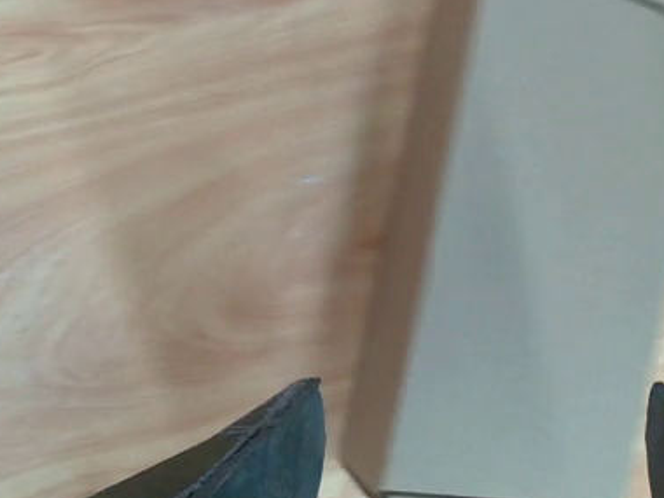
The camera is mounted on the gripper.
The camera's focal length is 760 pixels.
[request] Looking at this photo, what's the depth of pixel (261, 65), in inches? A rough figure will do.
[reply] Roughly 10 inches
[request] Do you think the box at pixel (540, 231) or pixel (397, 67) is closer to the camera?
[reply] The box at pixel (540, 231)
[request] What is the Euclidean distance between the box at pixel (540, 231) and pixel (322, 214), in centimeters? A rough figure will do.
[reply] Roughly 8 centimeters
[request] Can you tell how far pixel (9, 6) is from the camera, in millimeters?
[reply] Roughly 250 millimeters
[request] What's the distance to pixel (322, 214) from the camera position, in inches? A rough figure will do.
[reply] Roughly 11 inches
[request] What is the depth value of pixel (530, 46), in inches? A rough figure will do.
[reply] Roughly 9 inches
